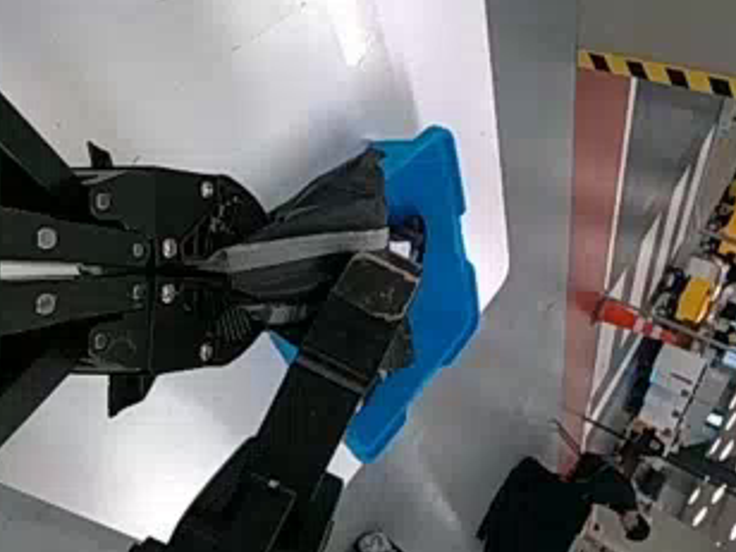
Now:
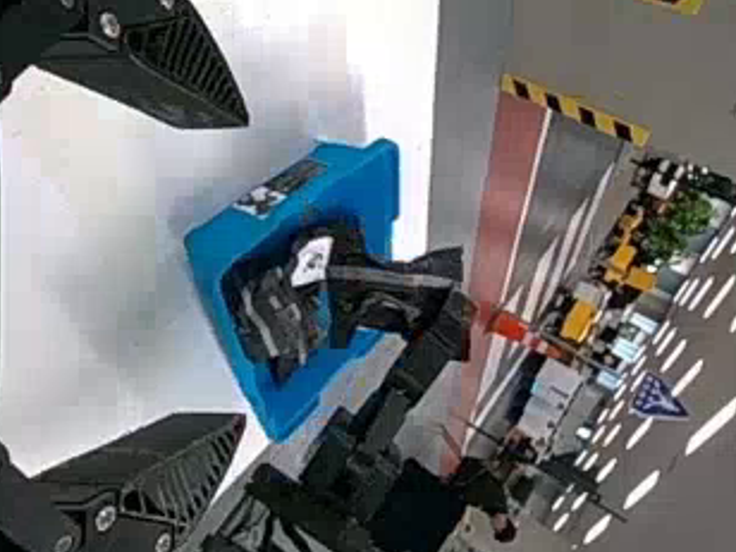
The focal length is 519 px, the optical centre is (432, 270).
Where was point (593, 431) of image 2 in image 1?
[725, 417]
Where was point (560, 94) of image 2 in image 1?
[644, 60]
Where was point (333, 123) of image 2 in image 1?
[381, 121]
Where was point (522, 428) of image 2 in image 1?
[644, 419]
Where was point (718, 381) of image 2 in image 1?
out of view
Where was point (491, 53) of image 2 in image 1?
[561, 30]
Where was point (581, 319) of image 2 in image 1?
[698, 297]
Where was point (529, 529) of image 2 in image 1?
[664, 525]
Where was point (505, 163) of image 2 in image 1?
[592, 143]
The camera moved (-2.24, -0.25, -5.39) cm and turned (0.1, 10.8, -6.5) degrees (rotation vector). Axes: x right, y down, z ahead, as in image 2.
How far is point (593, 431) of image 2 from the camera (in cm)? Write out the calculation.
Same point in image 1: (725, 417)
Lens distortion: small
Corrected for the turn = (725, 417) rotated by (-0.1, -10.8, 6.5) degrees = (591, 431)
Shift in x = 591 − 593 = -2 px, too small to triangulate
Depth ≈ 836.0 cm
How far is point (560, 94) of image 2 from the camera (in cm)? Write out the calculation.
Same point in image 1: (644, 60)
Lens distortion: small
Corrected for the turn = (644, 60) rotated by (-0.1, -10.8, 6.5) degrees = (557, 92)
Shift in x = 557 − 560 = -3 px, too small to triangulate
Depth ≈ 255.4 cm
